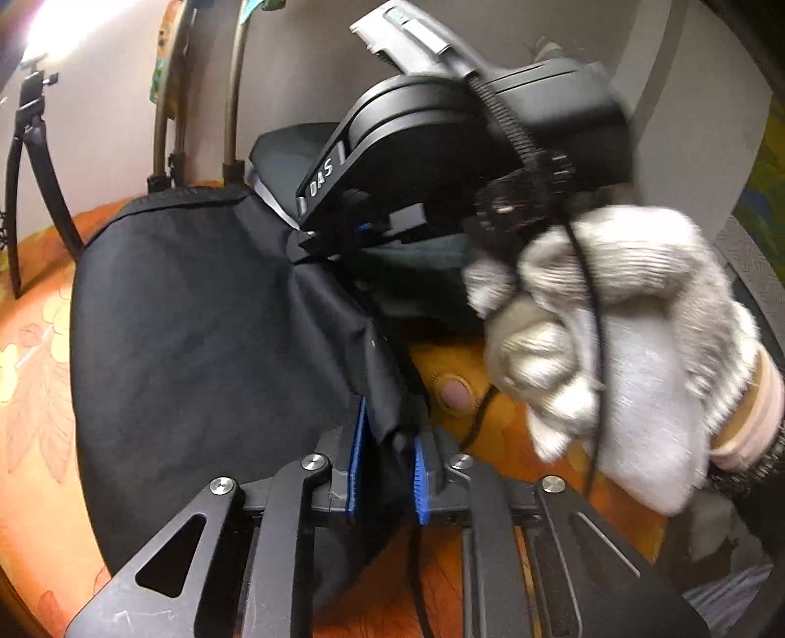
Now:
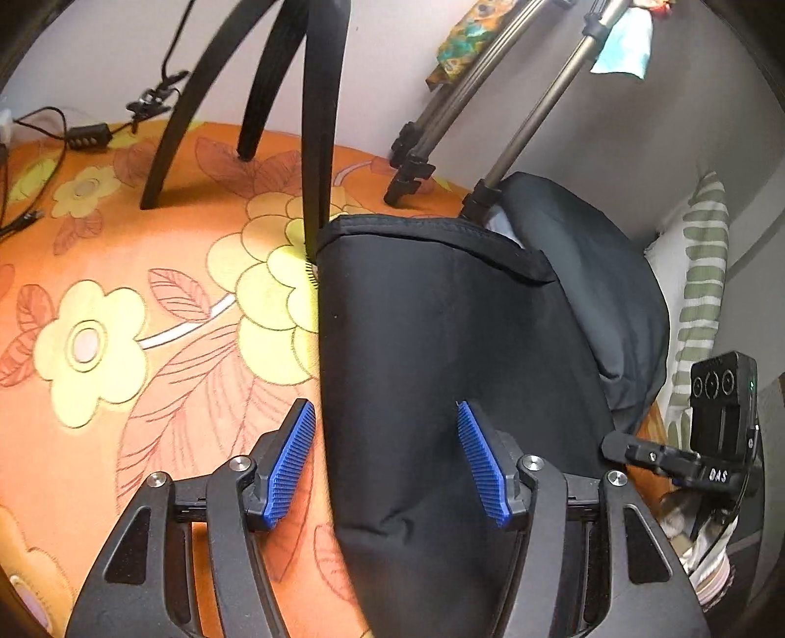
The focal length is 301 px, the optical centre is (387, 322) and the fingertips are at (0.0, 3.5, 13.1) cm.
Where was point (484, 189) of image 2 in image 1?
[227, 167]
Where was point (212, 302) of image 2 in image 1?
[42, 332]
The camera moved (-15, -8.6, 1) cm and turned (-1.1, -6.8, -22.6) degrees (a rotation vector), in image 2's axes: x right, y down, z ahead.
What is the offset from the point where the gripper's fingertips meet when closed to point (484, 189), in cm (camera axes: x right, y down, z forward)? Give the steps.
Same point in image 1: (227, 167)
Lens distortion: too large to triangulate
Estimated depth ≈ 24.7 cm
Right of the camera ≈ 8.9 cm
Down from the camera ≈ -12.2 cm
From the fingertips = (right, down, depth) - fingertips = (8.9, -12.2, 24.7) - (0.0, 3.5, 13.1) = (8.9, -15.7, 11.6) cm
If I closed now, would that point be between the fingertips? no
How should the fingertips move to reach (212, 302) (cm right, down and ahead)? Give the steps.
Same point in image 1: (42, 332)
Lens distortion: too large to triangulate
Estimated depth ≈ 13.5 cm
Right of the camera ≈ -8.9 cm
Down from the camera ≈ -1.0 cm
From the fingertips = (right, down, depth) - fingertips = (-8.9, -1.0, 13.5) - (0.0, 3.5, 13.1) = (-8.9, -4.5, 0.4) cm
If I closed now, would that point be between the fingertips? no
